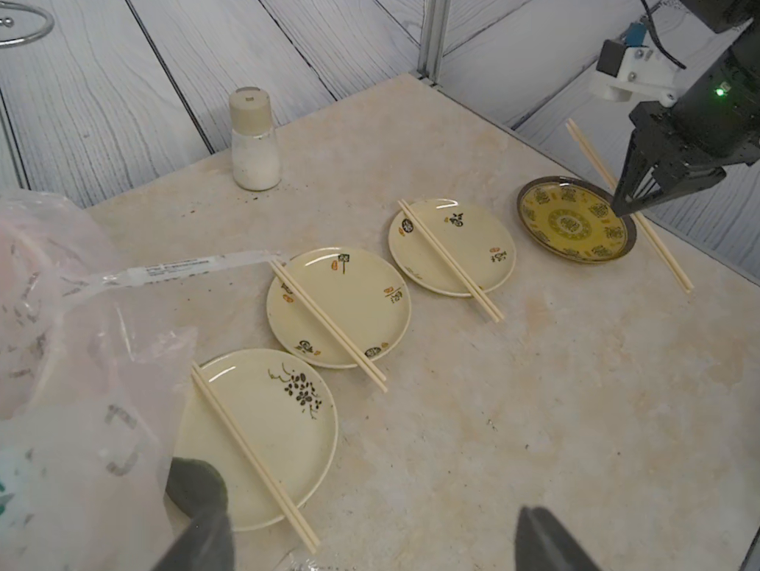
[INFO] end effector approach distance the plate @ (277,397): 276 mm
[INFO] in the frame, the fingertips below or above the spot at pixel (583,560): Above
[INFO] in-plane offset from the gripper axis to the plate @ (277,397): Left by 74 mm and down by 226 mm
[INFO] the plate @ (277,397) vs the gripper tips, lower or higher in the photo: Higher
